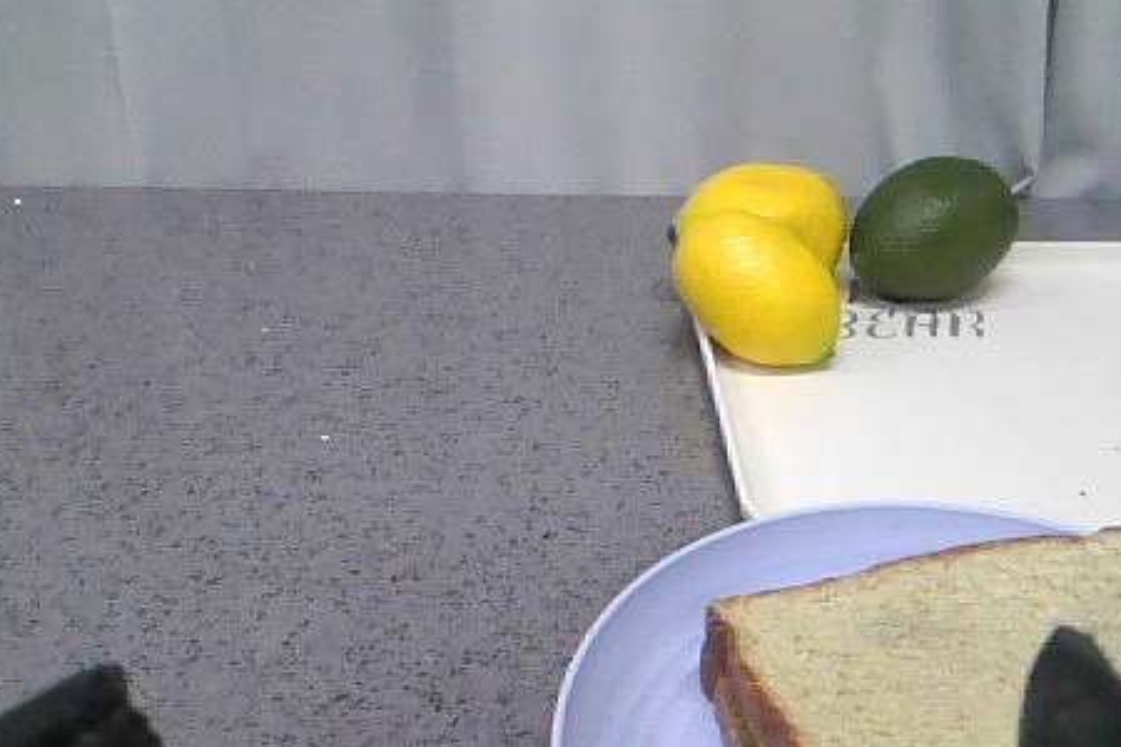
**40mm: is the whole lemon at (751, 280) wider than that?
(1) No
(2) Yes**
(2)

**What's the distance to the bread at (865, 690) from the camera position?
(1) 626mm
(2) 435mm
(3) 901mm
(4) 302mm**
(4)

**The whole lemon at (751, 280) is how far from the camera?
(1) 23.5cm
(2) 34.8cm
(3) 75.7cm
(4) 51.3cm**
(4)

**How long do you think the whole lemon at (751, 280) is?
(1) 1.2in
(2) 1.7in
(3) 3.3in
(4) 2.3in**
(3)

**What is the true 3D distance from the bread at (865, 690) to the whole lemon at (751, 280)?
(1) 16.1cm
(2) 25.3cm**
(2)

